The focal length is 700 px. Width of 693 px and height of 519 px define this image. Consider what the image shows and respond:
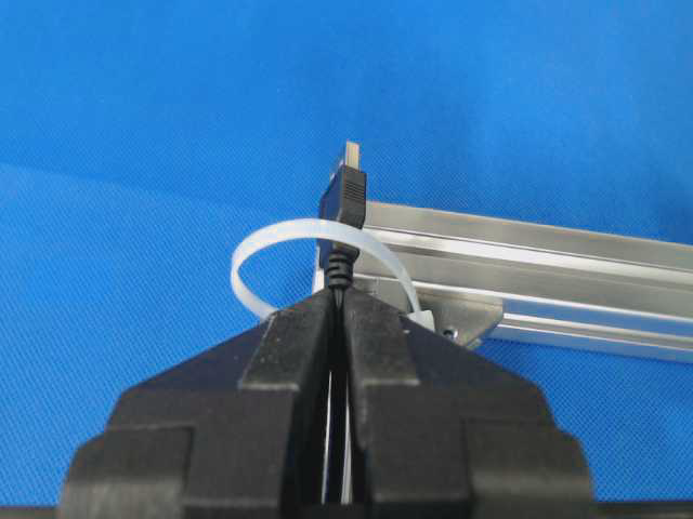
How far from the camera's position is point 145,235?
0.241 metres

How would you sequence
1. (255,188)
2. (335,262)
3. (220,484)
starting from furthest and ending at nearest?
(255,188) → (335,262) → (220,484)

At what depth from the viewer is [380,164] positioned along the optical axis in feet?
0.873

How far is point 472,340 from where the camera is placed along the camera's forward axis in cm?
20.6

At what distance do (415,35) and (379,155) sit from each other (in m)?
0.072

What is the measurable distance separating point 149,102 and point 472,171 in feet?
0.417

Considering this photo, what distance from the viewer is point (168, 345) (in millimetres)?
220

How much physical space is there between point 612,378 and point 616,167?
0.092 metres

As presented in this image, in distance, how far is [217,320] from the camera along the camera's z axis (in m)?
0.227

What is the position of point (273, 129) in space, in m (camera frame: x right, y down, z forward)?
(-0.026, -0.054, 0.271)

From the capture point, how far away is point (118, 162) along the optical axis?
255 millimetres

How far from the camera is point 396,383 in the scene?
82 millimetres

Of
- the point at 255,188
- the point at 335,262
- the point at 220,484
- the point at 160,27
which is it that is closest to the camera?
the point at 220,484

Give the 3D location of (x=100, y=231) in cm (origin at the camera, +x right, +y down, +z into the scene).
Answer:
(-8.2, -1.3, 24.0)

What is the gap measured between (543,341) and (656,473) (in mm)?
51

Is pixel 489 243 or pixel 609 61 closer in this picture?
pixel 489 243

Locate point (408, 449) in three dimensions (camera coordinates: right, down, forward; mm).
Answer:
(7, 18, 71)

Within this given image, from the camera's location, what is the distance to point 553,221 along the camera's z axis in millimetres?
260

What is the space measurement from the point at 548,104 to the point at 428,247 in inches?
4.57

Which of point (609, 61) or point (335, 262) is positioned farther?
point (609, 61)

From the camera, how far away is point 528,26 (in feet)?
1.037

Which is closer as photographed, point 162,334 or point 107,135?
point 162,334

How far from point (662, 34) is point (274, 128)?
0.188 m
